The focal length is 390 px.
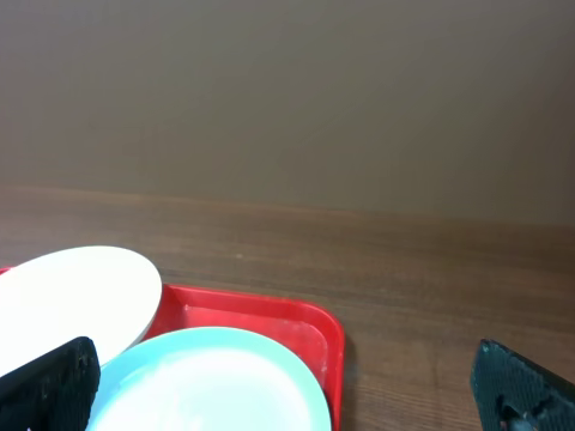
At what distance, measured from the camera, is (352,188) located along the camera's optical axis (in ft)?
2.007

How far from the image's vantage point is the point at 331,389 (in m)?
0.300

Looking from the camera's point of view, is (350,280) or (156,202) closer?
(350,280)

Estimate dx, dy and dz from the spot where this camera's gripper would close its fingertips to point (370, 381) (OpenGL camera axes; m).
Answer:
(0.069, -0.102, -0.225)

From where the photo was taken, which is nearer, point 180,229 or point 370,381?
point 370,381

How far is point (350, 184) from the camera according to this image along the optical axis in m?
0.611

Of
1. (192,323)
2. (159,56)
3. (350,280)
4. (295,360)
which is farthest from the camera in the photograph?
(159,56)

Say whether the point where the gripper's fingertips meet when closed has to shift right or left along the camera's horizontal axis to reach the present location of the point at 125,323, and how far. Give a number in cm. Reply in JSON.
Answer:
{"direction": "left", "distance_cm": 15.1}

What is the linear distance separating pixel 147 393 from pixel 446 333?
27.2 cm

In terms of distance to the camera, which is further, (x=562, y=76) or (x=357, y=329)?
(x=562, y=76)

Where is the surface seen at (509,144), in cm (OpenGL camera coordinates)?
(31.0, 10.0, -54.1)

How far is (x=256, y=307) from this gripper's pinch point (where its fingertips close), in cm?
30.1

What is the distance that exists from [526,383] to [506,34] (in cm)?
53.7

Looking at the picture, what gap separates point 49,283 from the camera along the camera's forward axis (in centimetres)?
40.0

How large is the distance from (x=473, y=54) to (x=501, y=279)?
0.945 feet

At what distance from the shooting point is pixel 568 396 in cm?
6.6

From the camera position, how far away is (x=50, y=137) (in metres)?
0.673

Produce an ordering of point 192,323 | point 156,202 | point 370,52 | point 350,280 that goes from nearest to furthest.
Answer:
point 192,323 < point 350,280 < point 370,52 < point 156,202

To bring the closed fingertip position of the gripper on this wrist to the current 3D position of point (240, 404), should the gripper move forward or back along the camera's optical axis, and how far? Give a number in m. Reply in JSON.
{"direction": "forward", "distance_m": 0.200}

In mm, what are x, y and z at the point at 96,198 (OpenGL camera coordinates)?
(-332, 30, -670)

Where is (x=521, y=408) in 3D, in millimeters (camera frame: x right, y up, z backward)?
(46, -38, -77)

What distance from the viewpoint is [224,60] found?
563 mm

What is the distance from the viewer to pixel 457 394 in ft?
1.016

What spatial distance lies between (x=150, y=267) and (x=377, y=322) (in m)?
0.234

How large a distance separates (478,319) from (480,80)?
31.5cm

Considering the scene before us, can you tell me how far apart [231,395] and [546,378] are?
0.271 m

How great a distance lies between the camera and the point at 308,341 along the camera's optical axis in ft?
1.167
